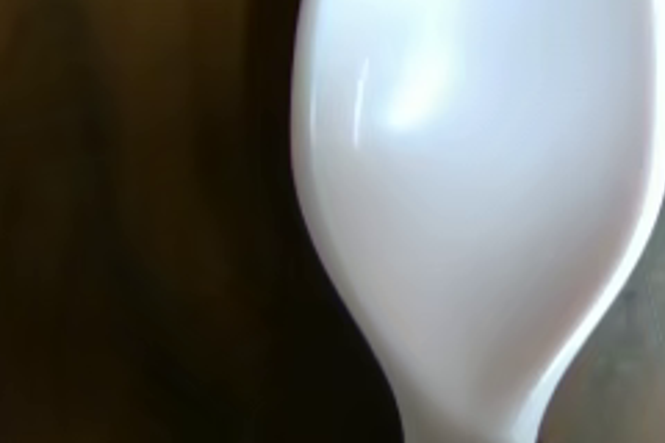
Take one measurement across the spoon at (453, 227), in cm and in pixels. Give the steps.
Actual span ≈ 3.1 cm
Edges: (308, 227), (652, 227)
Span in pixels = 652 - 308 = 344 px
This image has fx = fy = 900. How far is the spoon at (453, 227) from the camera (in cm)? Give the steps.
Depth = focal length × actual span / span in pixels = 900 × 3.1 / 344 = 8.1 cm
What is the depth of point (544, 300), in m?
0.083
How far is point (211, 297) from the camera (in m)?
0.090
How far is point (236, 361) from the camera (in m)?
0.092
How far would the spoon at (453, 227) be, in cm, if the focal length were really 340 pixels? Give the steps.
Depth = focal length × actual span / span in pixels = 340 × 3.1 / 344 = 3.1 cm
